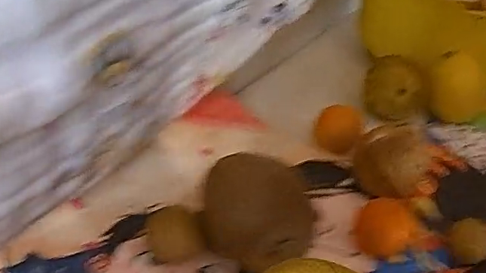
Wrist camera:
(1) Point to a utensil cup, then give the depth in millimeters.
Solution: There isn't a utensil cup in this view.
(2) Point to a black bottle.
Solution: I can't find the black bottle in this picture.
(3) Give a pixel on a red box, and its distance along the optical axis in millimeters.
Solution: I can't spot any red box.
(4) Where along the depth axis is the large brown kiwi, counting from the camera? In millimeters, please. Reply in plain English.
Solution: It's about 237 mm away.
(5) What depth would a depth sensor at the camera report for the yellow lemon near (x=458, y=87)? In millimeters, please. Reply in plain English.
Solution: Close to 434 mm.
